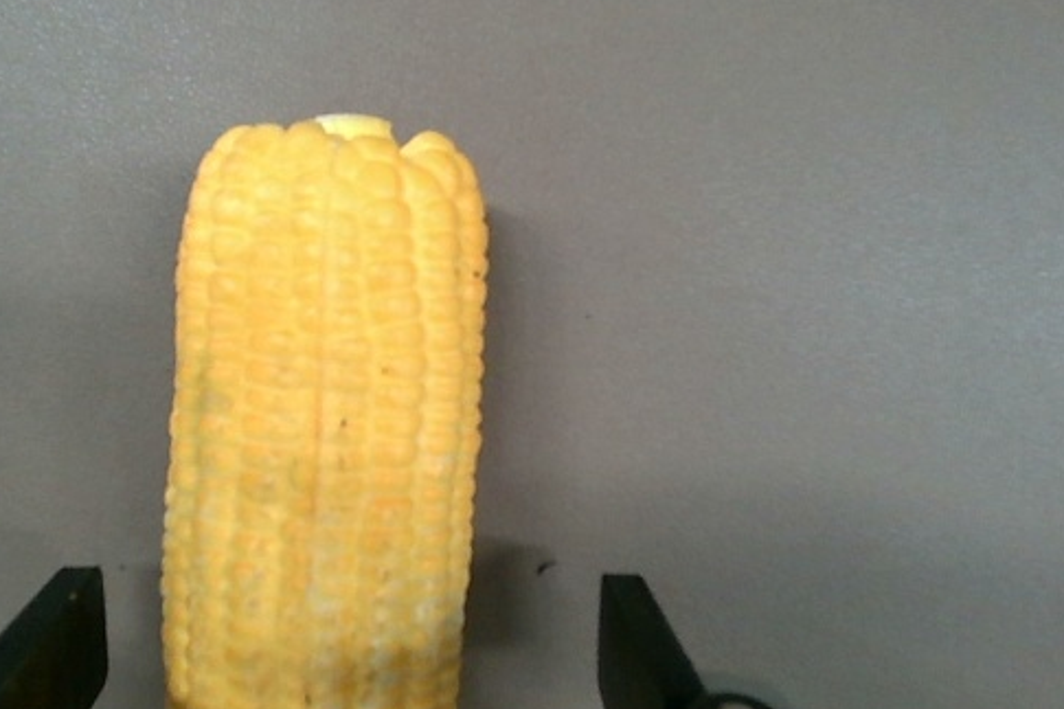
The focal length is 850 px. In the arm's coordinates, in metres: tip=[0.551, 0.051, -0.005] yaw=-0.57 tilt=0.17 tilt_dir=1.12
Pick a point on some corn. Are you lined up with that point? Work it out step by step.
Corn: at (334, 242)
Spot straight below the gripper: (359, 593)
Offset right in the picture: about 0.001 m
Offset up in the picture: about 0.064 m
Picture right, in the arm's axes = (cos(yaw), sin(yaw)) = (cos(-0.57), sin(-0.57)) = (0.842, -0.540)
Picture up, in the arm's axes = (-sin(yaw), cos(yaw)) = (0.540, 0.842)
Move = offset right * picture right + offset up * picture up = 0.001 * (0.842, -0.540) + 0.064 * (0.540, 0.842) = (0.035, 0.053) m
New position = tip + move = (0.551, 0.051) + (0.035, 0.053) = (0.586, 0.104) m
Distance to move = sqrt(0.035^2 + 0.053^2) = 0.064 m
Lined up (within 0.02 m)? 0.064 >= 0.02, so no
